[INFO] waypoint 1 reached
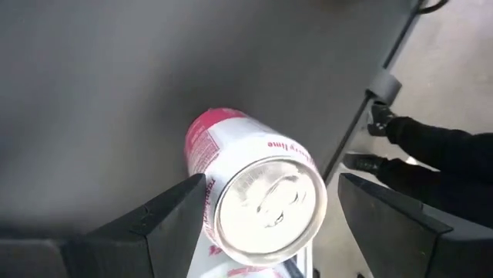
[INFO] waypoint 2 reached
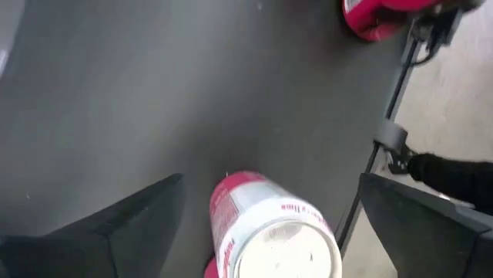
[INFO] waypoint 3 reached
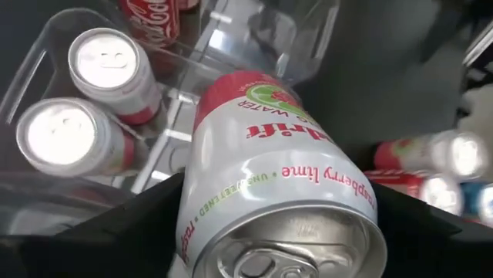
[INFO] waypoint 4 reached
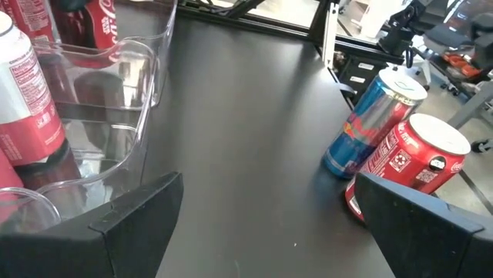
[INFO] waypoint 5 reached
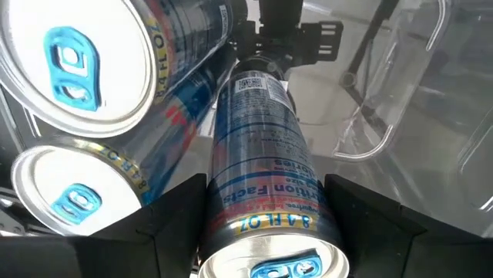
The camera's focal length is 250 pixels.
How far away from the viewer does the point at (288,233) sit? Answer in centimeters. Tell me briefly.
It's 6.8cm away.
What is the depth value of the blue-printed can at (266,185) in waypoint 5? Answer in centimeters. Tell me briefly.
Maybe 7.9cm.
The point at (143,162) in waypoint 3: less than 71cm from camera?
yes
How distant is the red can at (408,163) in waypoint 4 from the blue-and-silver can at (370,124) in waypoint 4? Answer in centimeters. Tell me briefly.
The distance is about 6.3cm.
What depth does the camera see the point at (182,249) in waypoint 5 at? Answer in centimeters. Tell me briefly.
I'd estimate 7.3cm.
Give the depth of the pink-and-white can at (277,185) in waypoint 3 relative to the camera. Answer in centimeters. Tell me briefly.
6.5cm, roughly.
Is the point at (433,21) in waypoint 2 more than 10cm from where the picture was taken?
yes
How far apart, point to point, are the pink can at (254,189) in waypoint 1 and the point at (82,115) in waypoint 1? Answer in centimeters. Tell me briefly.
Roughly 15.8cm in a straight line.
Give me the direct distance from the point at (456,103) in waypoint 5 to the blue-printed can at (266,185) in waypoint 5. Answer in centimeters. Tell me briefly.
Straight line: 21.1cm.
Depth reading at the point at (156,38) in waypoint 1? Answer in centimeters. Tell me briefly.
Roughly 19.1cm from the viewpoint.
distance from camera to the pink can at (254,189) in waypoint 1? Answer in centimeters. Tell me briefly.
Its depth is about 11.2cm.
